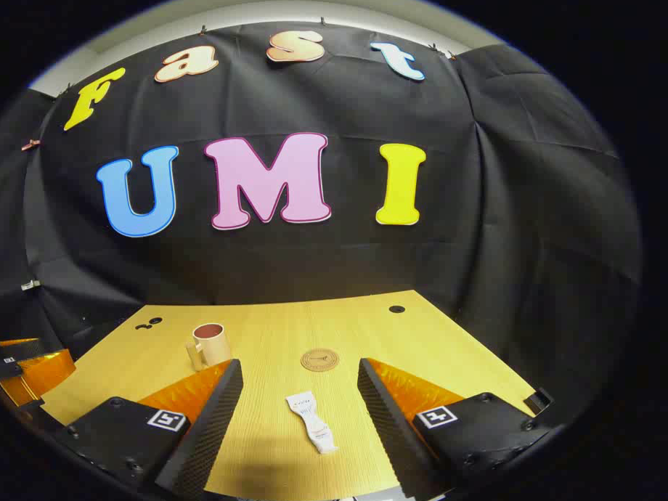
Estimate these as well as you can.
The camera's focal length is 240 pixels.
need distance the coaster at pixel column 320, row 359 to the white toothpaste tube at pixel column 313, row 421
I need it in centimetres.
20.0

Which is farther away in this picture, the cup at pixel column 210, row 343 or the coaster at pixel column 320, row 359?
coaster

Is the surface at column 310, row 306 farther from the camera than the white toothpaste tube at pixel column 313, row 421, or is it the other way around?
surface at column 310, row 306

